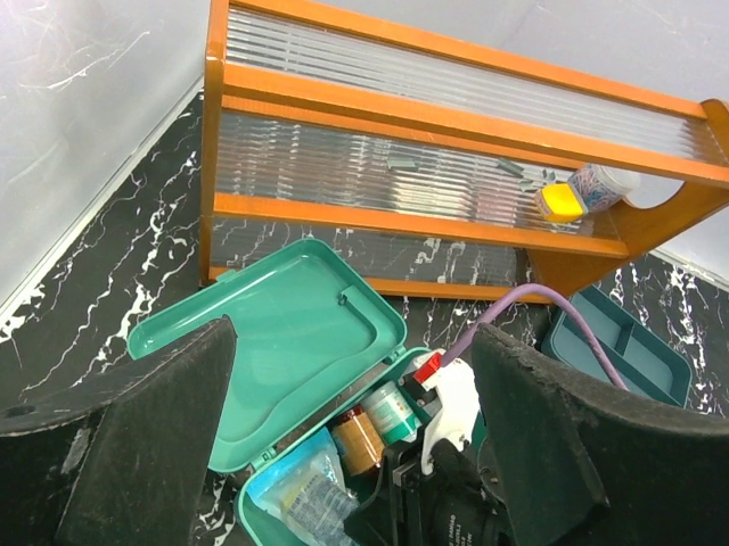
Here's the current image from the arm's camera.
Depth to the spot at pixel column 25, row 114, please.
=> 37.6 cm.
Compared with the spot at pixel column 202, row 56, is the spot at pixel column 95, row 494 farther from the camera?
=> No.
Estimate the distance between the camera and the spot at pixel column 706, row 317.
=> 75.5 cm.
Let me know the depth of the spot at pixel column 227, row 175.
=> 37.9 cm.
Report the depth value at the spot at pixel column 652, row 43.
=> 57.1 cm.
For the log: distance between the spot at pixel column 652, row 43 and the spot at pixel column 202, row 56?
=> 60.8 cm.
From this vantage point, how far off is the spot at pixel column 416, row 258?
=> 61.6 cm.
